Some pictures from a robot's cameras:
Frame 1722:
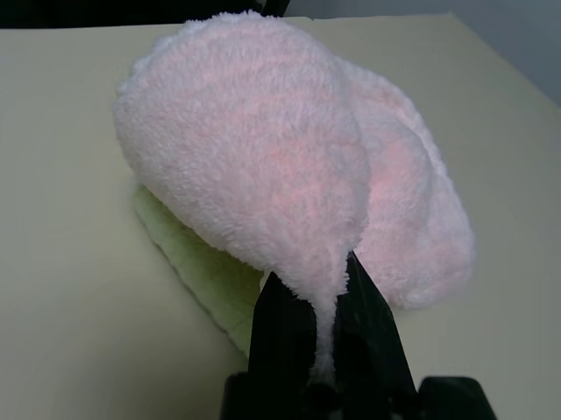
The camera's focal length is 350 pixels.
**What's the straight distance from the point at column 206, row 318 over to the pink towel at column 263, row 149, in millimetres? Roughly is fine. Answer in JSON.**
{"result_mm": 101}

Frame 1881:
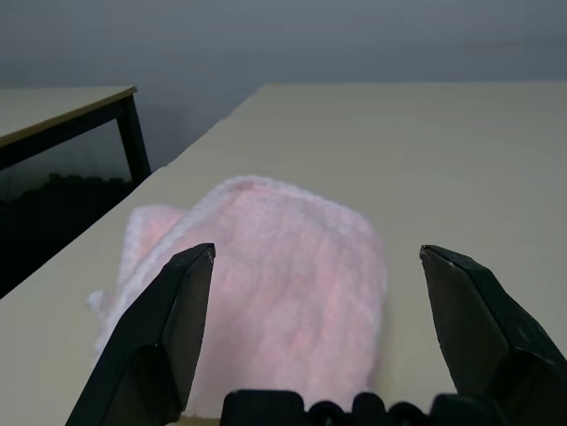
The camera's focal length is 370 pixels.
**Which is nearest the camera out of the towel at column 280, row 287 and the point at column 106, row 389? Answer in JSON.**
{"result": "point at column 106, row 389"}

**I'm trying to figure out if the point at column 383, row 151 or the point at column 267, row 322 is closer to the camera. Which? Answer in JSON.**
{"result": "point at column 267, row 322"}

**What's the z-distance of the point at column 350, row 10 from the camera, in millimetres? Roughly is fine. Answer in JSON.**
{"result_mm": 1074}

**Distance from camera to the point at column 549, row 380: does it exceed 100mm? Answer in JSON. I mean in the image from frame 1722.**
{"result": true}

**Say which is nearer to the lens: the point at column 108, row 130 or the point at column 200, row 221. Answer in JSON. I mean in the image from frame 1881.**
{"result": "point at column 200, row 221"}

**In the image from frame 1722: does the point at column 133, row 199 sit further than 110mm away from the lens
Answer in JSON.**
{"result": true}

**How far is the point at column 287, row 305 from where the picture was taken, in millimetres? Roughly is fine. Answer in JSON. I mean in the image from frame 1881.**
{"result_mm": 168}

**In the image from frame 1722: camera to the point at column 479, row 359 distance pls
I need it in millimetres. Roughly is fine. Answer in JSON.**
{"result_mm": 232}

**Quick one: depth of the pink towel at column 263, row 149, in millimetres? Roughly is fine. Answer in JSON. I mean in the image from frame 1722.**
{"result_mm": 99}

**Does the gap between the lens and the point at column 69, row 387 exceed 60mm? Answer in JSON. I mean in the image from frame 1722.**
{"result": true}

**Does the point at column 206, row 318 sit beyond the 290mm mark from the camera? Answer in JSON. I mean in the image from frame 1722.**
{"result": false}

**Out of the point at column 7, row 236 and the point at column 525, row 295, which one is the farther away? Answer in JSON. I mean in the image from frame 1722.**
{"result": "point at column 525, row 295"}

